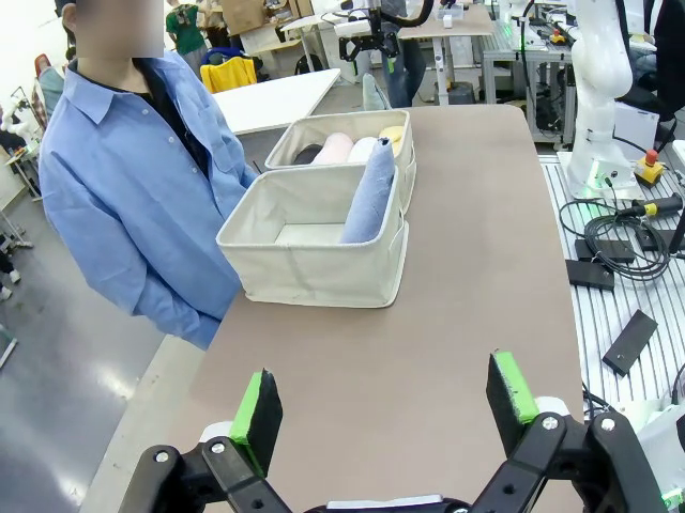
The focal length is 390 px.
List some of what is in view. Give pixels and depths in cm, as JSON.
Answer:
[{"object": "light blue cone towel", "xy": [369, 192], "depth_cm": 62.9}]

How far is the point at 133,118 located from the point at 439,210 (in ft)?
1.96

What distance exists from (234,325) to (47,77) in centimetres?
353.7

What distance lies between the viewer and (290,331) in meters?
0.63

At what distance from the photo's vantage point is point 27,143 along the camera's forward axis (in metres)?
3.51

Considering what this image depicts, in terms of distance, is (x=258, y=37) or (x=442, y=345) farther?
(x=258, y=37)

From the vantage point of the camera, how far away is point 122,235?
0.56 m

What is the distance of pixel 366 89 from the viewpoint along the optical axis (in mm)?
897

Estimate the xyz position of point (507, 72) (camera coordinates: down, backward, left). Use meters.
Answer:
(-1.530, -2.671, -1.345)

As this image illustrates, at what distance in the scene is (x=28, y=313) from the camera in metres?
2.44

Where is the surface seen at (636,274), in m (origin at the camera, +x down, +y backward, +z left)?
(0.028, -0.670, -0.641)

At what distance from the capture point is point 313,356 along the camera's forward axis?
590mm

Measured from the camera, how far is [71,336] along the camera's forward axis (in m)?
2.14

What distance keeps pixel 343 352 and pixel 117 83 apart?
58.2cm

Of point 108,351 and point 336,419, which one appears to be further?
point 108,351

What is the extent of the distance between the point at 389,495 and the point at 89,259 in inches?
22.30

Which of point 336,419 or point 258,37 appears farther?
point 258,37

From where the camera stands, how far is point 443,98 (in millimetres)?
2387
